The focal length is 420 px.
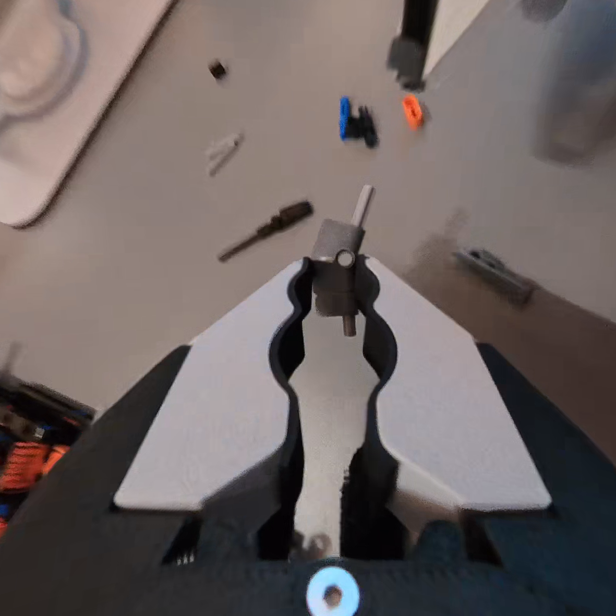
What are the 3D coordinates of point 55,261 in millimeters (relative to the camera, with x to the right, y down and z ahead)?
(-163, -30, 289)

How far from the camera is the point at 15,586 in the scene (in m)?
0.057

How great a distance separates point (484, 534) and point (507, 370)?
0.037 m

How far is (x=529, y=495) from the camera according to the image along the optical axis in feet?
0.202

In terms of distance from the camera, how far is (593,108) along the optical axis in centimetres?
18.1

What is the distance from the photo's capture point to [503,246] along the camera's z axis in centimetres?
18.3

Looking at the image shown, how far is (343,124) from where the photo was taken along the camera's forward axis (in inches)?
8.75

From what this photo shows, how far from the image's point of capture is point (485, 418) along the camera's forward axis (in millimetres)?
74

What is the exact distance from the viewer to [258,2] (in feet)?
0.904

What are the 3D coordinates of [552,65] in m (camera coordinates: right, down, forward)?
(0.119, -0.116, 0.193)

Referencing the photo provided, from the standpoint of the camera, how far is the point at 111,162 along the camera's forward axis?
29.2 cm

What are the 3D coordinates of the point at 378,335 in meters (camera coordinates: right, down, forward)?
(0.018, 0.007, 0.099)

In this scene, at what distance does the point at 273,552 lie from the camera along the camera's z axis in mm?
190
